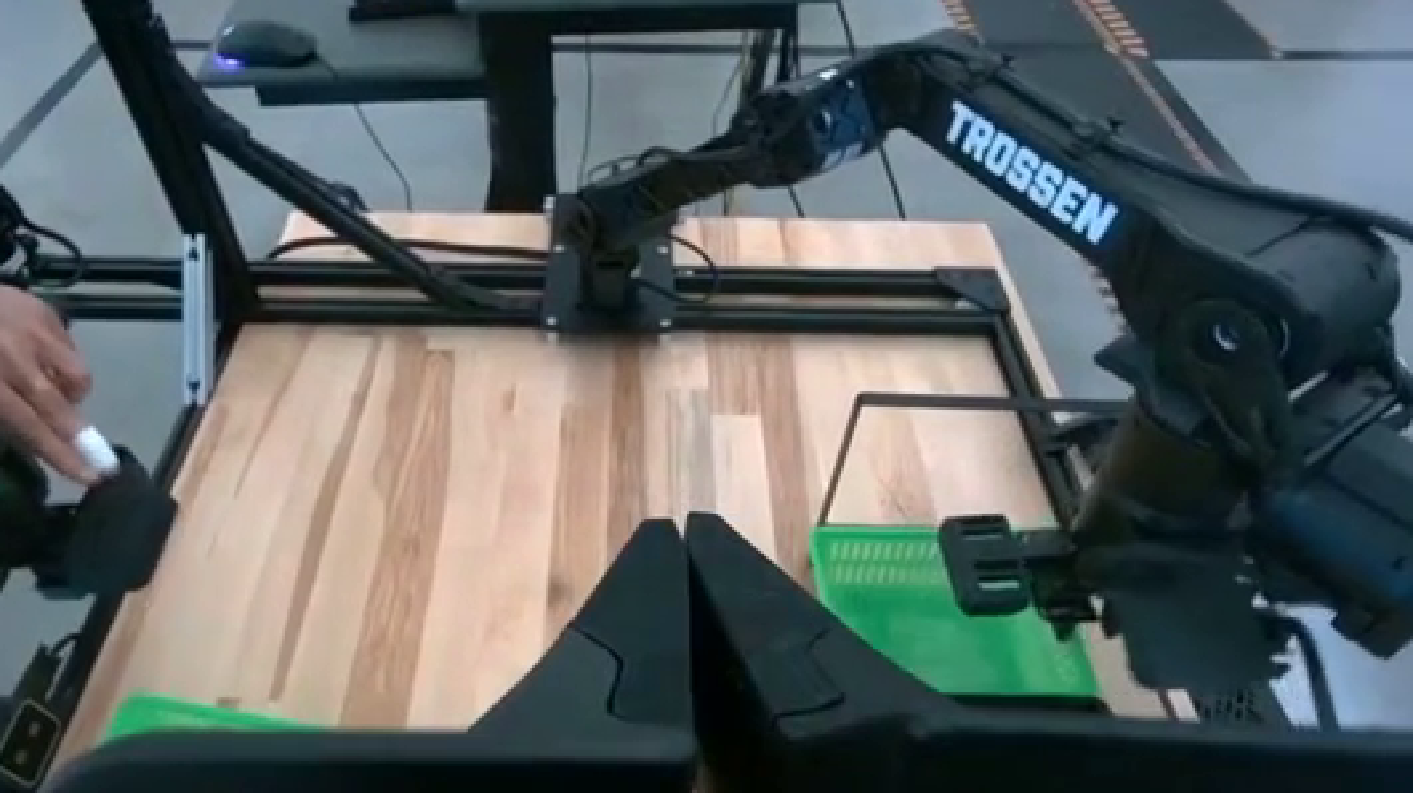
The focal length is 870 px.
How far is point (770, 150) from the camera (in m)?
0.50
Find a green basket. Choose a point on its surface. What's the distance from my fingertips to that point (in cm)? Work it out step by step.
Where the fingertips would meet: pixel (671, 554), depth ~ 10.9 cm
Green basket: pixel (879, 576), depth ~ 59.3 cm
Ahead = object depth - fingertip depth = 59.3 - 10.9 = 48.4 cm
Right of the fingertips ~ 19.0 cm
Down from the fingertips ~ 9.8 cm
Total distance = sqrt(ahead**2 + right**2 + down**2) = sqrt(48.4**2 + 19.0**2 + 9.8**2) = 52.9 cm
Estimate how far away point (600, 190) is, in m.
0.72
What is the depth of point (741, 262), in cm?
90.2
